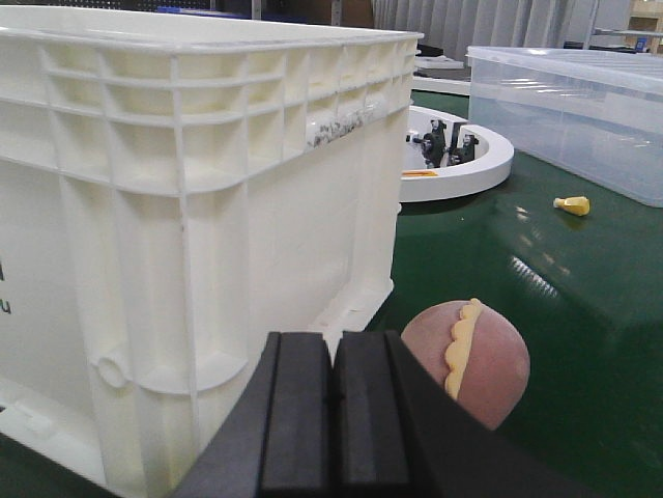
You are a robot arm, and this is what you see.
Roughly how much farther back than the spot at x=104, y=225 is the spot at x=658, y=240?
Options: 42.9 cm | 78.0 cm | 142.0 cm | 23.6 cm
Answer:
42.9 cm
Roughly how much farther back than the spot at x=298, y=426 is the spot at x=399, y=325?
Options: 35.3 cm | 16.2 cm
Answer:
35.3 cm
Roughly how much farther back than the spot at x=340, y=429 is the spot at x=69, y=70?
Options: 9.6 cm | 4.7 cm
Answer:
9.6 cm
Measure how far the spot at x=104, y=225 and the spot at x=658, y=240 are from each other.
Options: 128.7 cm | 32.9 cm | 65.0 cm
Answer:
65.0 cm
distance camera the spot at x=361, y=80
Options: 47.5 cm | 18.5 cm | 29.6 cm | 11.5 cm
Answer:
29.6 cm
Work out how far the spot at x=399, y=325 is from the spot at x=298, y=426.
Options: 36.2 cm | 58.9 cm | 95.9 cm | 22.3 cm
Answer:
36.2 cm
Tell me the distance between the spot at x=361, y=80 and the spot at x=69, y=70.
Options: 44.9 cm | 9.8 cm | 27.0 cm | 16.2 cm
Answer:
16.2 cm
